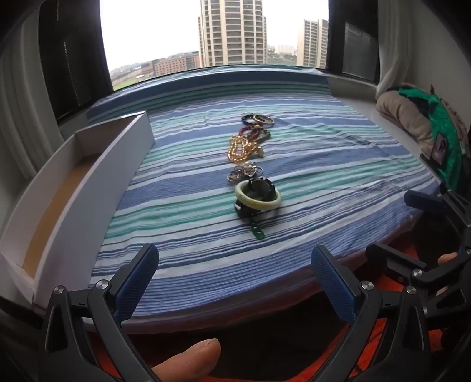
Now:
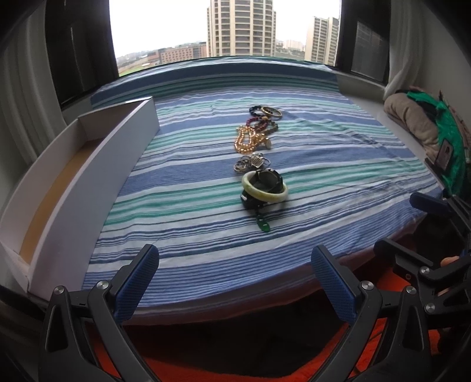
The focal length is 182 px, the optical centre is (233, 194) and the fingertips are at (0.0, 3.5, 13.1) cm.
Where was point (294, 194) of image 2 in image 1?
[288, 201]
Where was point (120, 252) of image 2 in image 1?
[121, 264]
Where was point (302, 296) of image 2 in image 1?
[300, 300]
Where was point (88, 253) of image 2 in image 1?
[90, 266]
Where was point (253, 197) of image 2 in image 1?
[247, 206]
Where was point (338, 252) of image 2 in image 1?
[334, 254]
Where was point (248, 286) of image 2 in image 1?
[244, 292]
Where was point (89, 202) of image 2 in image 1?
[89, 216]
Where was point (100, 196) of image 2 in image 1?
[100, 209]
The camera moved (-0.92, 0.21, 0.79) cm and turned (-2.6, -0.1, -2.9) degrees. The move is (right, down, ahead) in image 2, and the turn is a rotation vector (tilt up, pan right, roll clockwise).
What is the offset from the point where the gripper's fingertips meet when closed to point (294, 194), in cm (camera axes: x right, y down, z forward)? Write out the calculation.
Same point in image 1: (288, 201)
Lens distortion: small
Corrected for the turn = (288, 201) rotated by (2.6, 0.1, 2.9) degrees = (288, 196)
Parallax in x = 288 − 294 = -6 px, too small to triangulate
Estimated depth ≈ 29.8 cm
Right of the camera ≈ 10.3 cm
Down from the camera ≈ 0.0 cm
From the fingertips = (right, down, depth) − fingertips = (10.3, 0.0, 29.8) − (0.0, 3.5, 13.1) = (10.3, -3.5, 16.7) cm
Between the fingers? no
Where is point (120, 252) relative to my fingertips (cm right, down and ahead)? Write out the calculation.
Same point in image 1: (121, 264)
Lens distortion: too large to triangulate
Estimated depth ≈ 22.6 cm
Right of the camera ≈ -17.0 cm
Down from the camera ≈ 8.7 cm
From the fingertips = (right, down, depth) − fingertips = (-17.0, 8.7, 22.6) − (0.0, 3.5, 13.1) = (-17.0, 5.2, 9.5) cm
Between the fingers? no
